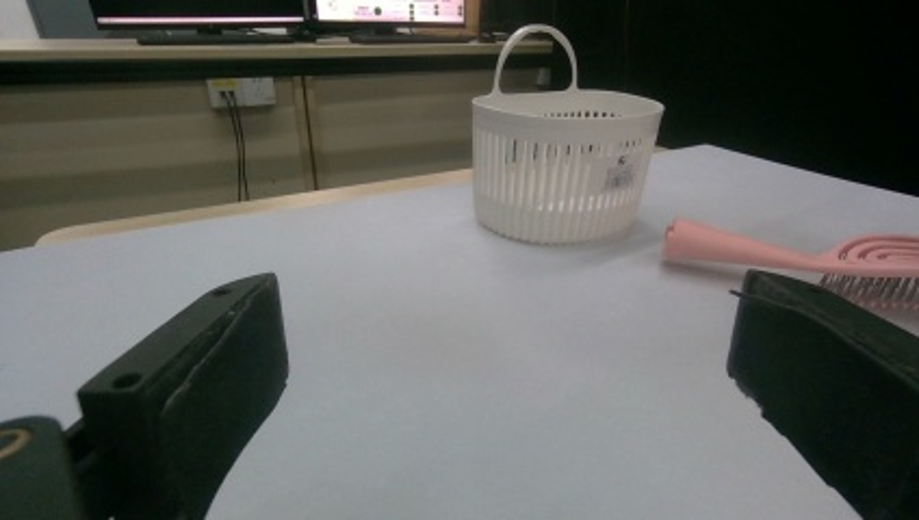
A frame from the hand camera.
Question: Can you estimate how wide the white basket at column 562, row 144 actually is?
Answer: Around 5.5 in, I'd say.

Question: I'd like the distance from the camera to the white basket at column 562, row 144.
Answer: The camera is 12.9 in from the white basket at column 562, row 144.

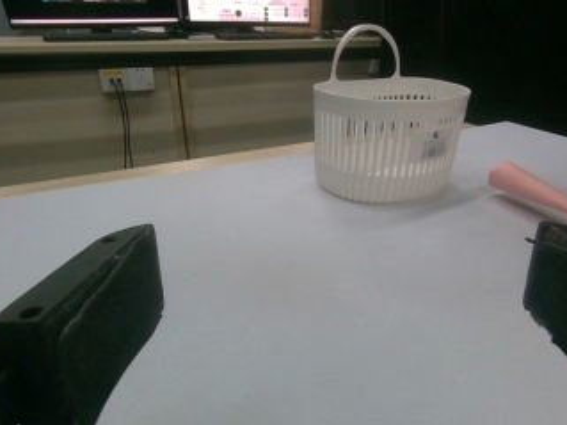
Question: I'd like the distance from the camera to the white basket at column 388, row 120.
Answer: The camera is 12.9 in from the white basket at column 388, row 120.

